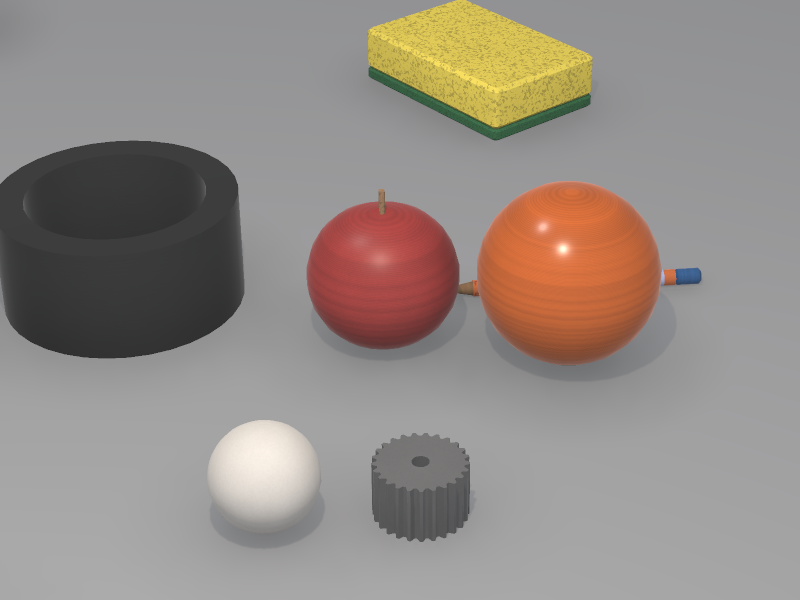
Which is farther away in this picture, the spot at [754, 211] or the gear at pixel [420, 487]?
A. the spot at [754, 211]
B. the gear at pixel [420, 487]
A
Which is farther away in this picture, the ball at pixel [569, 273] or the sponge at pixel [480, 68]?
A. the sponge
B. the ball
A
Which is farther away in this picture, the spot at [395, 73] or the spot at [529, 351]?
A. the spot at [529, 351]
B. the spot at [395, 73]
B
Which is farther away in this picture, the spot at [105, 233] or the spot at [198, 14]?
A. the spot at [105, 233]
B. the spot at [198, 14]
B
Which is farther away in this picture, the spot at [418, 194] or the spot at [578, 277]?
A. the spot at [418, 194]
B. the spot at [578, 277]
A
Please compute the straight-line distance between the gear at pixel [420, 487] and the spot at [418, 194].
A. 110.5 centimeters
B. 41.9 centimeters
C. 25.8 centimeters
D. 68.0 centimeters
C
